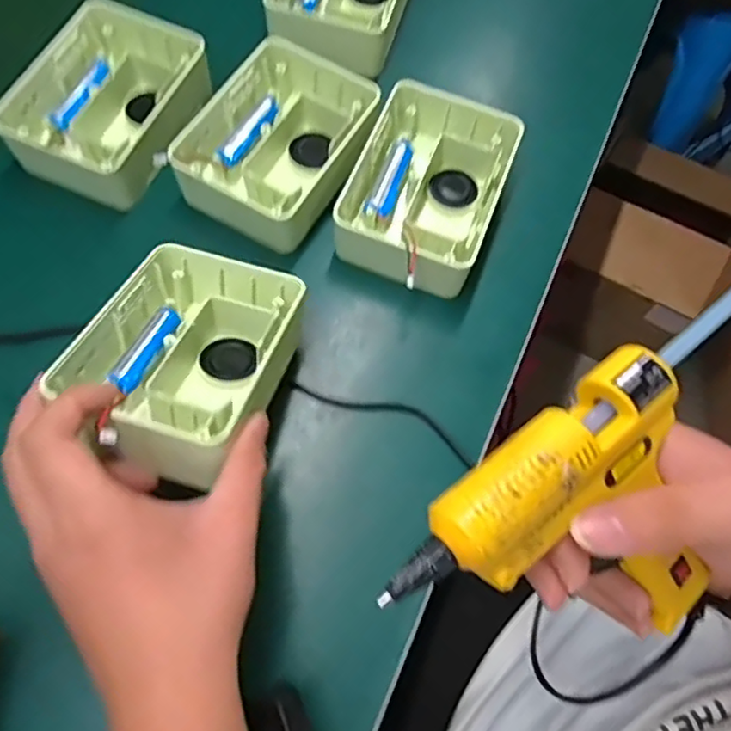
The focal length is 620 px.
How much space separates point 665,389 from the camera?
24.8cm

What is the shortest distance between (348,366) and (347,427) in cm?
4.5

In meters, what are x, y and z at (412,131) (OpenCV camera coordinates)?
(0.038, -0.188, 0.499)

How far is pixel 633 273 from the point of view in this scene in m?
1.02

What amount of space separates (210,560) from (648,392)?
0.21 m

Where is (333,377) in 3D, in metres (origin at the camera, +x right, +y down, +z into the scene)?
(-0.023, 0.009, 0.438)

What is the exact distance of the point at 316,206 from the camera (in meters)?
0.47

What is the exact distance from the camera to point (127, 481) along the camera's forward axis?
13.38 inches

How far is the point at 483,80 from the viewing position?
3.382 feet

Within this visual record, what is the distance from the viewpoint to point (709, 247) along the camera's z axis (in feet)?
3.32

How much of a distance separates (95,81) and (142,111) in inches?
1.52

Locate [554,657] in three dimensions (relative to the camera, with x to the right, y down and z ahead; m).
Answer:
(0.132, 0.203, 0.433)

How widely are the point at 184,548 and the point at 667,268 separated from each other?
955 mm

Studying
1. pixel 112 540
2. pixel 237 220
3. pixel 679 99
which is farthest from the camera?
pixel 679 99

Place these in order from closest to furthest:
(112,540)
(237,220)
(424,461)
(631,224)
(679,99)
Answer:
(112,540) → (424,461) → (237,220) → (631,224) → (679,99)

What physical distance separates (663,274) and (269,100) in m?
0.77

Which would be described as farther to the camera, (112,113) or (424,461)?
(112,113)

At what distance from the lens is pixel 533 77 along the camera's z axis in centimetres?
100.1

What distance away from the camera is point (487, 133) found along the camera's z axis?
19.03 inches

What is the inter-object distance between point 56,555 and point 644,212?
101.1 centimetres

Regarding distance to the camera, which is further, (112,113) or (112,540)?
(112,113)

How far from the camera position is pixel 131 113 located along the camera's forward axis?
50.0cm
